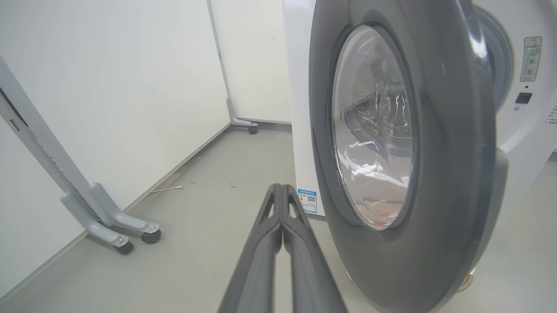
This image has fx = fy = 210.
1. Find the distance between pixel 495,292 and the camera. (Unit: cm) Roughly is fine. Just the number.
51
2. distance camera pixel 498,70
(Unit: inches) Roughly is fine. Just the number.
15
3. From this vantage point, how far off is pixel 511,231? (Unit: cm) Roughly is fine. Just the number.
67
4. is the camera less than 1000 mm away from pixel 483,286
yes
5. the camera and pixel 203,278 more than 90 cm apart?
no
